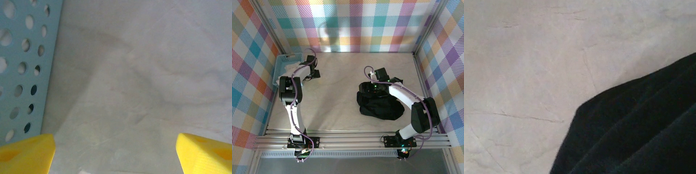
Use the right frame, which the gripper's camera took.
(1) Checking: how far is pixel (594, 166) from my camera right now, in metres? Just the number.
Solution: 0.145
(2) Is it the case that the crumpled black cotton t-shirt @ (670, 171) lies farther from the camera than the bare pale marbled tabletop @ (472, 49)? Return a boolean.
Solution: False
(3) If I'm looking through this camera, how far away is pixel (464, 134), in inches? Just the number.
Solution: 10.1
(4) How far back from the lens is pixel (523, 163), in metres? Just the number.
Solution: 0.224
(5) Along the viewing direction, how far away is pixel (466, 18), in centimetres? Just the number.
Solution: 27.0
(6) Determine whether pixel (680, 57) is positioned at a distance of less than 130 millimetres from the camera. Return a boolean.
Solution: False
